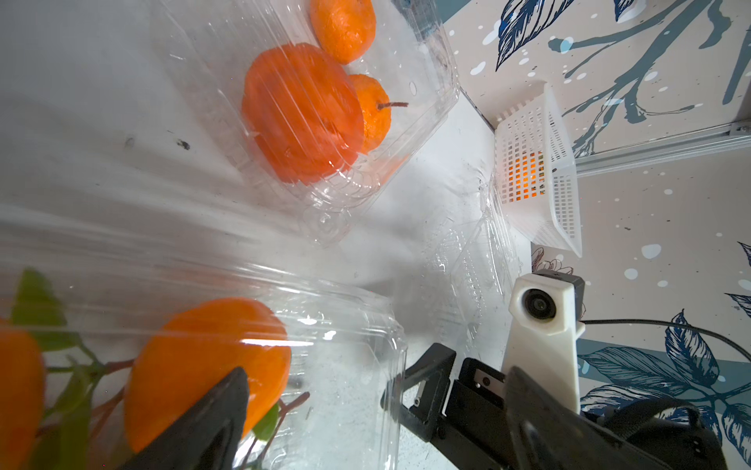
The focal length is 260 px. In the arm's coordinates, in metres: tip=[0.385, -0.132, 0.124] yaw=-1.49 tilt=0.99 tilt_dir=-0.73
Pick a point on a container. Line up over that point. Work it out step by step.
Container: at (415, 64)
Going straight down, the gripper lands at: (292, 348)
Gap right in the picture ≈ 0.203 m
Gap up in the picture ≈ 0.296 m
Picture right, in the arm's axes = (cos(yaw), sin(yaw)) = (cos(-1.49), sin(-1.49)) = (0.081, -0.997)
Picture up, in the arm's axes = (-sin(yaw), cos(yaw)) = (0.997, 0.081)
Move = gap right * picture right + gap up * picture up = 0.203 * (0.081, -0.997) + 0.296 * (0.997, 0.081) = (0.312, -0.178) m
New position = tip + move = (0.385, -0.132) + (0.312, -0.178) = (0.697, -0.310) m
Length of the move = sqrt(0.312^2 + (-0.178)^2) = 0.359 m
Already lined up (within 0.02 m)? 0.359 >= 0.02, so no
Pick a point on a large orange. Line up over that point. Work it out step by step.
Large orange: at (342, 20)
Going straight down, the gripper lands at: (292, 348)
Gap right in the picture ≈ 0.046 m
Gap up in the picture ≈ 0.223 m
Picture right, in the arm's axes = (cos(yaw), sin(yaw)) = (cos(-1.49), sin(-1.49)) = (0.081, -0.997)
Picture up, in the arm's axes = (-sin(yaw), cos(yaw)) = (0.997, 0.081)
Move = gap right * picture right + gap up * picture up = 0.046 * (0.081, -0.997) + 0.223 * (0.997, 0.081) = (0.226, -0.028) m
New position = tip + move = (0.385, -0.132) + (0.226, -0.028) = (0.611, -0.160) m
Length of the move = sqrt(0.226^2 + (-0.028)^2) = 0.228 m
Already lined up (within 0.02 m)? 0.228 >= 0.02, so no
